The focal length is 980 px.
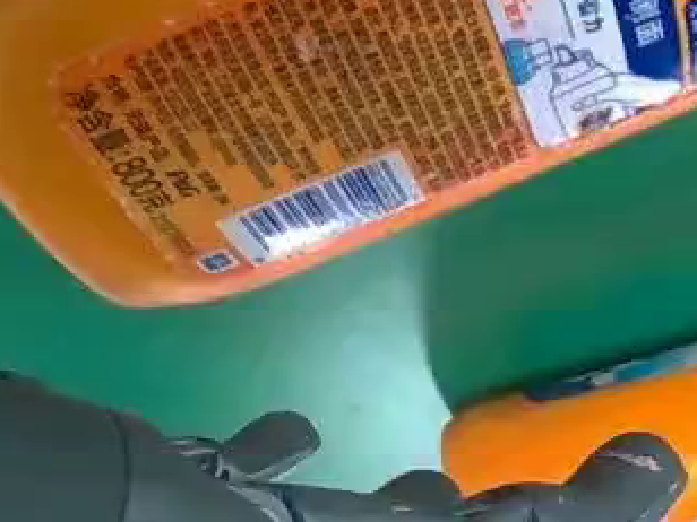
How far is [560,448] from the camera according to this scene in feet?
1.112

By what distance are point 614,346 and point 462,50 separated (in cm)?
23.8

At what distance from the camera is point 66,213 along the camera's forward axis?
0.150 metres

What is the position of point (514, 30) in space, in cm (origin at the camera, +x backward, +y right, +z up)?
(-13.4, 2.3, 3.2)

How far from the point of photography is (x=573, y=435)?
34.0 centimetres

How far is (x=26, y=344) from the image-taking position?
300 millimetres

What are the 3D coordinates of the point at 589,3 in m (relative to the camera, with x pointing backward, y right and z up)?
(-0.132, 0.033, 0.036)

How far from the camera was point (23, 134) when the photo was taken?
141mm

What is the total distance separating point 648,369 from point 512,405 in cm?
5.1

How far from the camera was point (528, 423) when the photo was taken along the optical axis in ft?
1.140

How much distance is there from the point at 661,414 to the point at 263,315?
0.468ft

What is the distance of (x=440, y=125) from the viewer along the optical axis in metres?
0.145

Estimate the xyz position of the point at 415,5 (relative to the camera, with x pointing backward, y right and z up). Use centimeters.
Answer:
(-13.0, 0.9, 3.4)

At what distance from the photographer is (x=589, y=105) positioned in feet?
0.476

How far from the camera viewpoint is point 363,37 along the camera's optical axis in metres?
0.133
